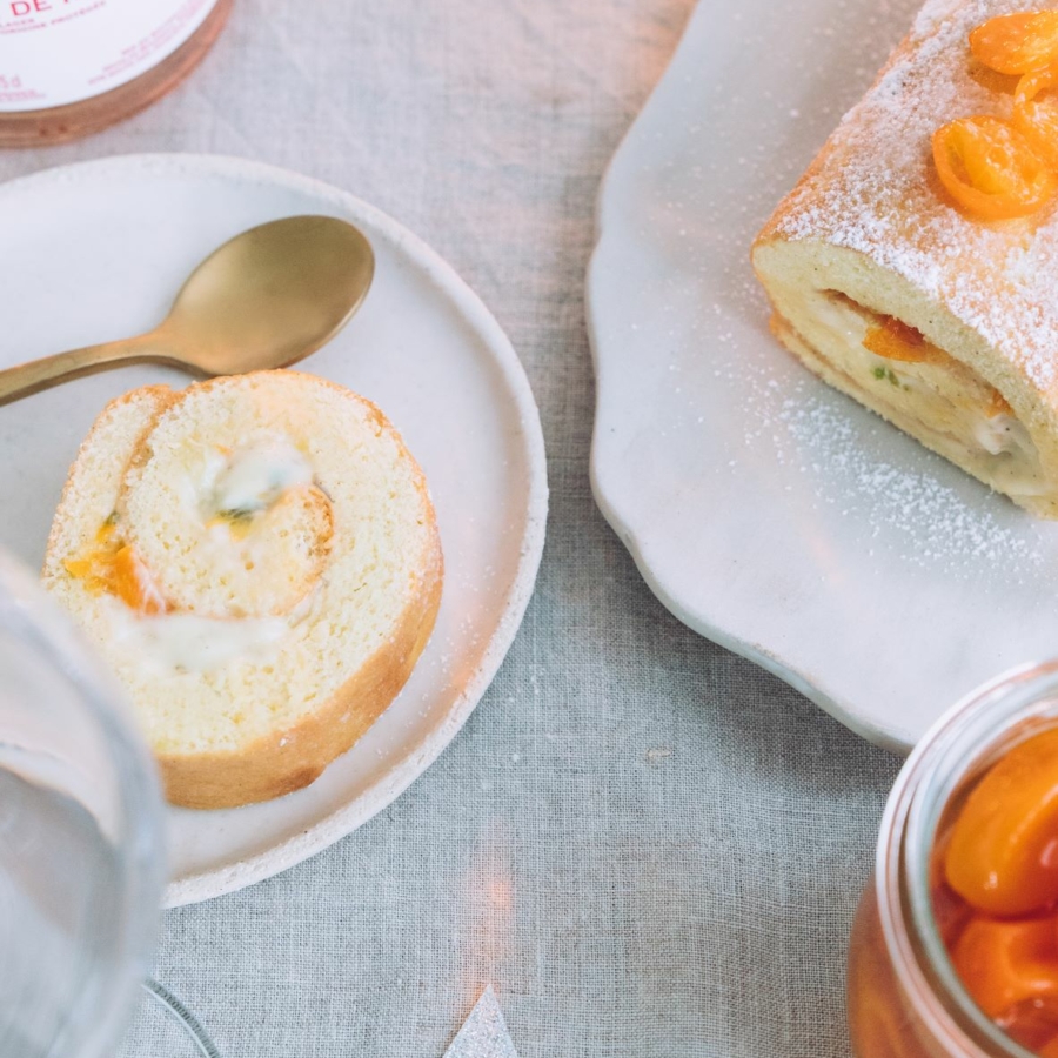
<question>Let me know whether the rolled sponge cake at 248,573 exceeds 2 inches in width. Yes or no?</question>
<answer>yes</answer>
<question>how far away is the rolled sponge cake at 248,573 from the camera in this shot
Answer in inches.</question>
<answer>18.2</answer>
